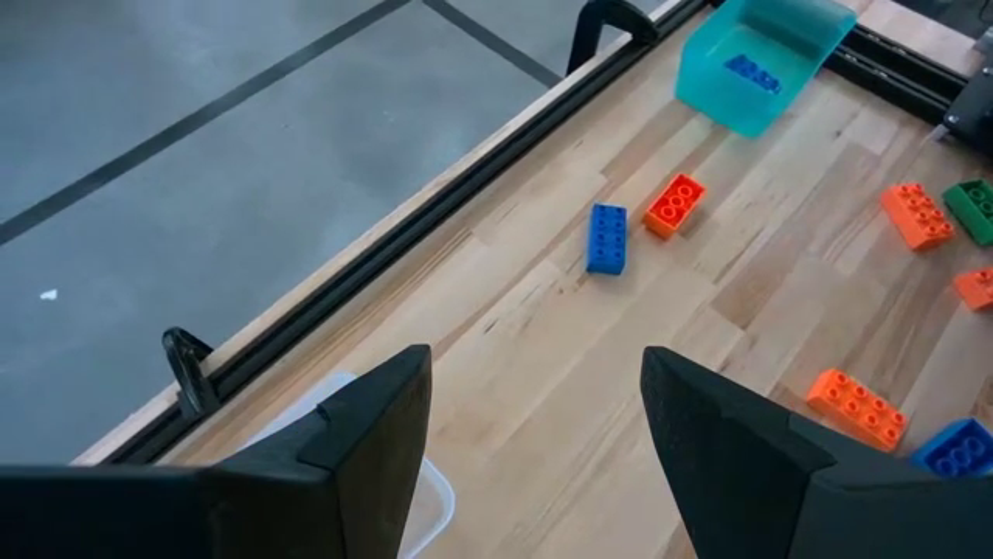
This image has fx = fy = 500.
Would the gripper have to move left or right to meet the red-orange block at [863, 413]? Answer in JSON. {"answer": "right"}
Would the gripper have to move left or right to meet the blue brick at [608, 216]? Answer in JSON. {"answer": "right"}
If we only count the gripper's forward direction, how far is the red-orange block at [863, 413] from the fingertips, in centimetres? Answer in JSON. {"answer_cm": 23.7}
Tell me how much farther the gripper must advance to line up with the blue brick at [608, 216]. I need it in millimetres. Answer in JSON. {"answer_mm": 365}
